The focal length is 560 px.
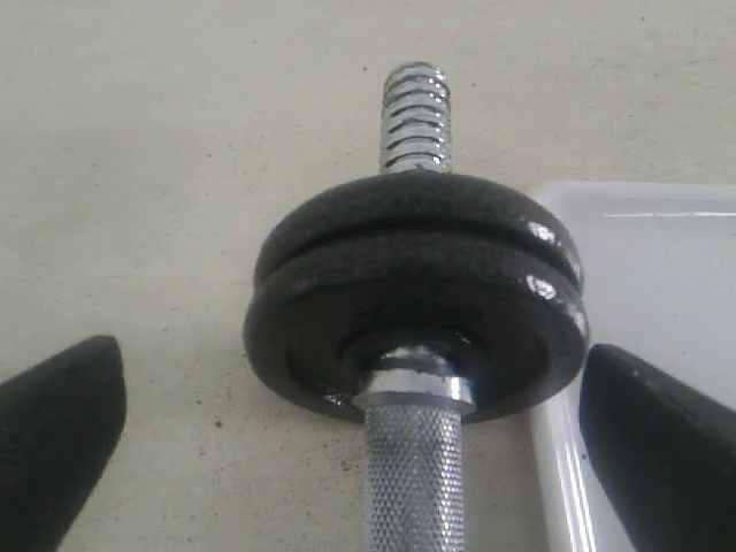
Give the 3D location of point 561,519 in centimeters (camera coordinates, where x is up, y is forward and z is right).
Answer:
(-7.3, 15.6, 5.3)

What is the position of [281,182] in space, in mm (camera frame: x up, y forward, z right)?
(25, 208, -31)

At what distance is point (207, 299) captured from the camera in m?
0.186

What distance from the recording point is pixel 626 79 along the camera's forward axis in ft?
0.793

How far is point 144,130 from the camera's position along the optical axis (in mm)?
217

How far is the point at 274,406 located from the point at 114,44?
167 mm

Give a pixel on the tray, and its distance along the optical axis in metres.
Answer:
(656,277), 0.195 metres

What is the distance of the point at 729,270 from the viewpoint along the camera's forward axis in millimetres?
199

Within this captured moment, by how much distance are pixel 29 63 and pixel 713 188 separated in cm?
27.2

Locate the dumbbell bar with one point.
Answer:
[414,484]

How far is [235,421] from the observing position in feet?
0.560

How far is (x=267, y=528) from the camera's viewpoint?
0.157 metres

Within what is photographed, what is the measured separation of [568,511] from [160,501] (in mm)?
113

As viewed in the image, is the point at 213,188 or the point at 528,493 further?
the point at 213,188

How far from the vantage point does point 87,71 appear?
9.06 inches

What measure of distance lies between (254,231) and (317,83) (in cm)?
7.3

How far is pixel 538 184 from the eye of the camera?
0.213 m

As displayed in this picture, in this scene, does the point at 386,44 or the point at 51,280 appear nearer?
the point at 51,280
